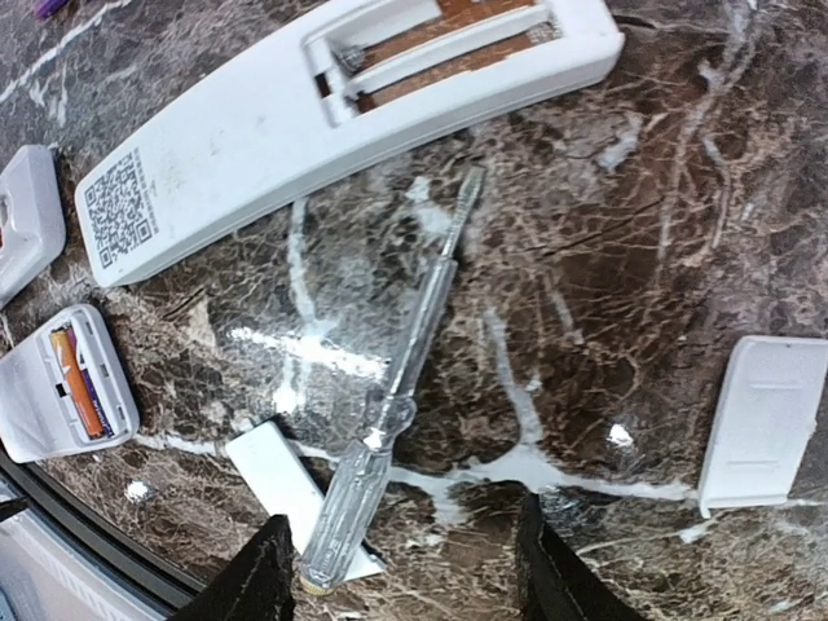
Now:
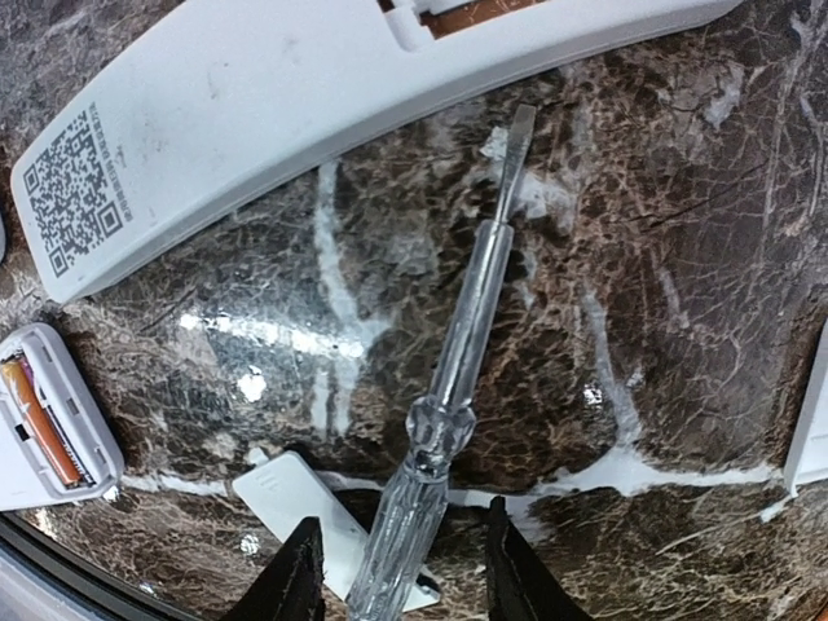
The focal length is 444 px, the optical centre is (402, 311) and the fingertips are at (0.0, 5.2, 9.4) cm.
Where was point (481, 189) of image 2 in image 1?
[405, 224]
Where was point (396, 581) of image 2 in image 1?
[344, 544]
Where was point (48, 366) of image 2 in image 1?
[89, 338]
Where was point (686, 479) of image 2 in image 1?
[591, 485]
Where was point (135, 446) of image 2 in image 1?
[150, 410]
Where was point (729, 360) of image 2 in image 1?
[626, 377]
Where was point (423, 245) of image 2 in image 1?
[362, 265]
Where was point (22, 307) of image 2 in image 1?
[74, 291]
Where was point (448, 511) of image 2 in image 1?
[387, 486]
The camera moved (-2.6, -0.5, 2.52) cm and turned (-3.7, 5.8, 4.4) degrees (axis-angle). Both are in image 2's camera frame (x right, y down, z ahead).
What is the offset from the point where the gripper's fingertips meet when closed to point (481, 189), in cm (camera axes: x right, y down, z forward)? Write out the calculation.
Match in image 1: (405, 224)
Lens distortion: small
With the camera's turn undone = (405, 224) rotated by (3.7, -5.8, -4.4) degrees = (352, 195)
Parallax in x = 352 - 481 = -129 px
Pixels from centre = 352 - 402 = -50 px
Depth = (focal length * move right - pixels from centre * move ahead) / parallax = (444 * (-2.6) - (-50) * 2.52) / (-129) = (-1154.4 - (-126)) / (-129) = -1028.4 / (-129) = 8.0 cm
Right of the camera = (x - centre x) * depth / focal length = (481 - 402) * 8.0 / 444 = 1.4 cm
Down from the camera = (y - centre y) * depth / focal length = (189 - 311) * 8.0 / 444 = -2.2 cm
Offset = (right, down, depth) - fingertips = (1.4, -2.2, 8.0) - (0.0, 5.2, 9.4) = (1.4, -7.4, -1.4) cm
If I closed now, would that point be between the fingertips? no
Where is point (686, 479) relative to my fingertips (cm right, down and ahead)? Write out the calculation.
Match in image 1: (591, 485)
Lens distortion: too large to triangulate
Depth by eye ≈ 8.7 cm
Right of the camera ≈ 6.9 cm
Down from the camera ≈ 4.1 cm
Offset = (right, down, depth) - fingertips = (6.9, 4.1, 8.7) - (0.0, 5.2, 9.4) = (6.9, -1.1, -0.7) cm
If I closed now, would that point be between the fingertips? no
